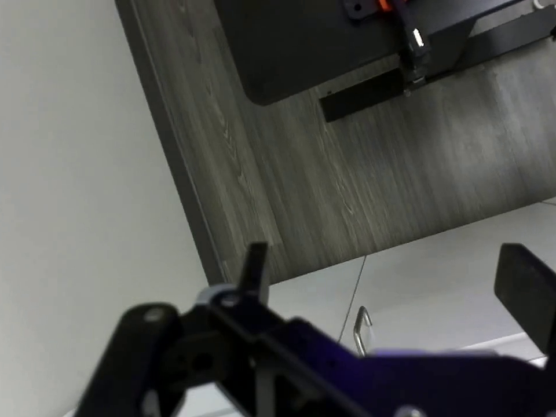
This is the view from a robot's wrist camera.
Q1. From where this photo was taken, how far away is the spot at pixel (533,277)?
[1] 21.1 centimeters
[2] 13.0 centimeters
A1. 2

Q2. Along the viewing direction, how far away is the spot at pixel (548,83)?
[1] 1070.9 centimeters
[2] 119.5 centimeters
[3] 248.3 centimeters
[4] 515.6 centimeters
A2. 2

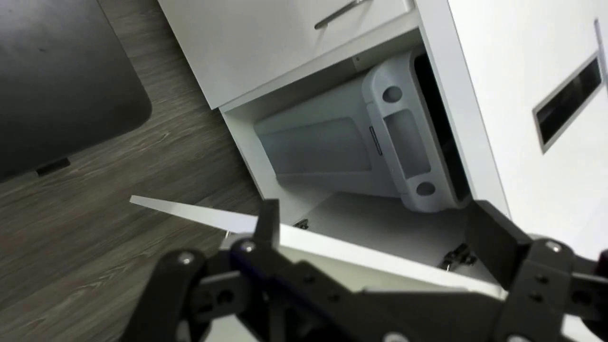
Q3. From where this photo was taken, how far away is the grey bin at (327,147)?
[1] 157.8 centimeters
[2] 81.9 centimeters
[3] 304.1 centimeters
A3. 2

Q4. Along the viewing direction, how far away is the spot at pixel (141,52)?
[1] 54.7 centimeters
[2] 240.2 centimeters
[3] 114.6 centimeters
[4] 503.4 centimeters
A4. 3

